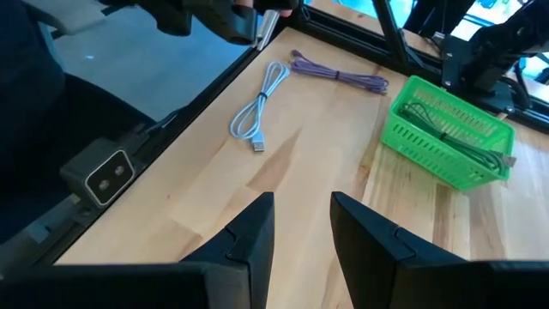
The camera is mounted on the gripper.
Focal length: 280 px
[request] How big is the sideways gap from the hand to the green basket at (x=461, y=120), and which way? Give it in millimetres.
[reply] Probably 251 mm right.
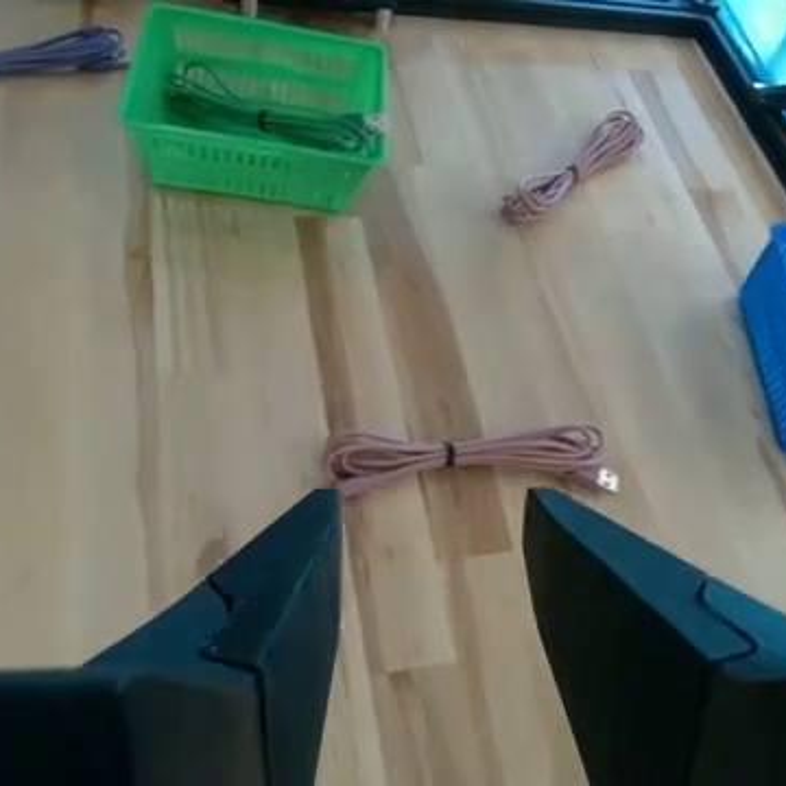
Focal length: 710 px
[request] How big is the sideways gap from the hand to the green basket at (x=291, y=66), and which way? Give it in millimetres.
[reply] Probably 69 mm left.
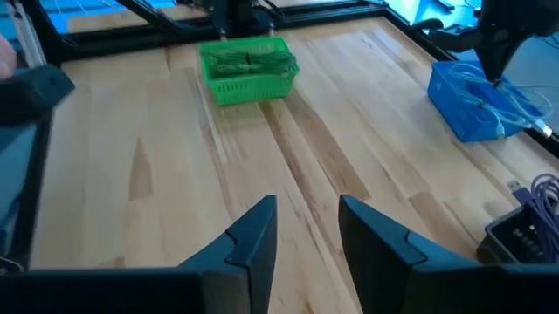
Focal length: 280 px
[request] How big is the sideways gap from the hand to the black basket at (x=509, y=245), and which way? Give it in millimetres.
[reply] Probably 228 mm right.
